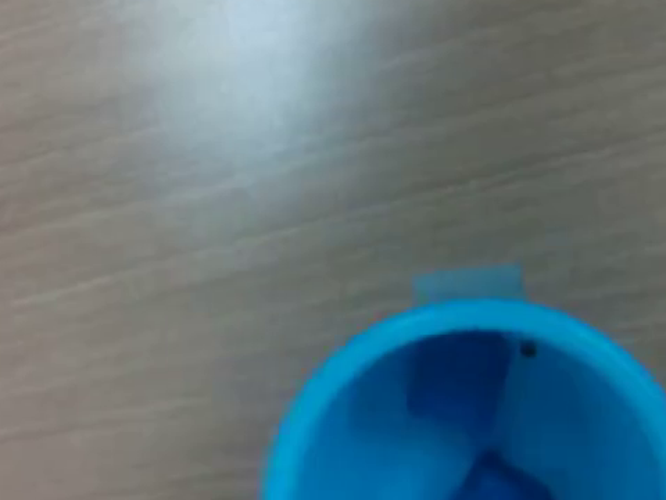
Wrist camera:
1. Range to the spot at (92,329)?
11.1 inches.
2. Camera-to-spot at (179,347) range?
10.9 inches.
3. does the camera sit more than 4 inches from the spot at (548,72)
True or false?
True.
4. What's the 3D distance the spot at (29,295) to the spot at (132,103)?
2.8 inches.
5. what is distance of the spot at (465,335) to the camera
10.2 inches.
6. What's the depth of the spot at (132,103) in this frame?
10.8 inches.
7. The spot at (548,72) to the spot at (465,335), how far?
3.3 inches.
